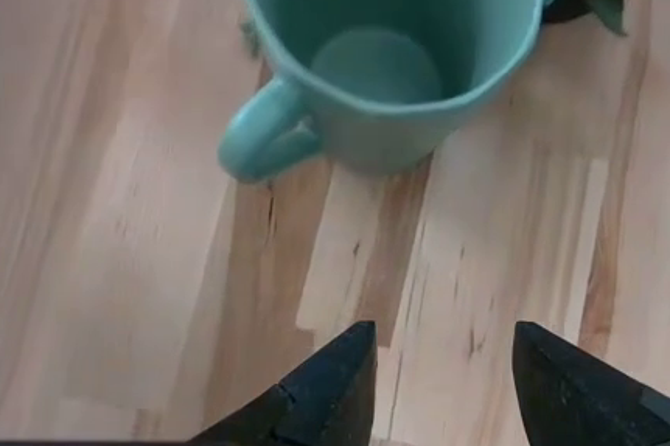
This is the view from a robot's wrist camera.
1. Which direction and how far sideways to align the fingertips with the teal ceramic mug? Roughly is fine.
Roughly 16 mm to the left.
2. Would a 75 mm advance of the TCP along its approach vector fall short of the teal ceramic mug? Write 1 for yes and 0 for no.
1
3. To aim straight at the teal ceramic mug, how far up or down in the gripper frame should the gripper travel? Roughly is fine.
The teal ceramic mug is 67 mm up.
